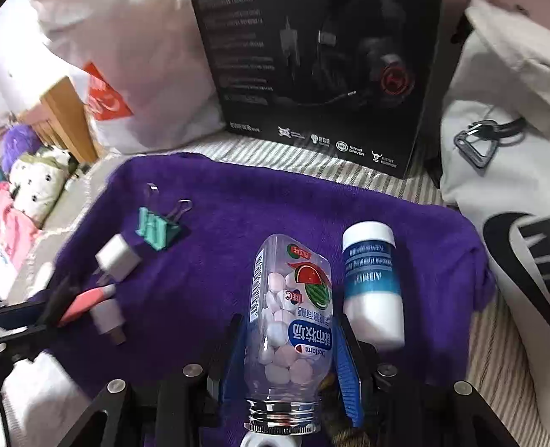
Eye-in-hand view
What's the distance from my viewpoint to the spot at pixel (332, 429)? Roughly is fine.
10 centimetres
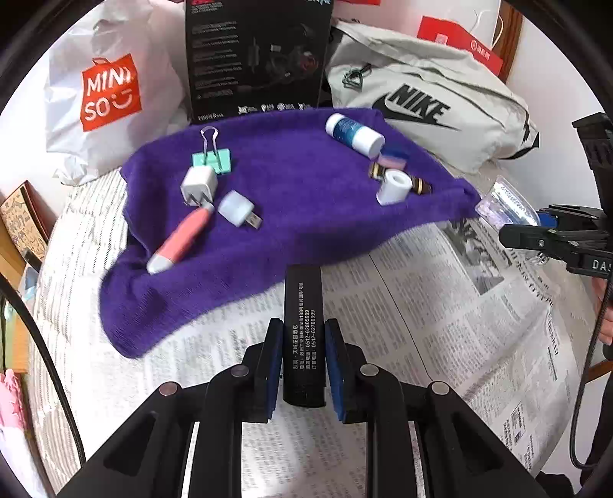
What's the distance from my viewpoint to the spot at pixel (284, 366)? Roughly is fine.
10 centimetres
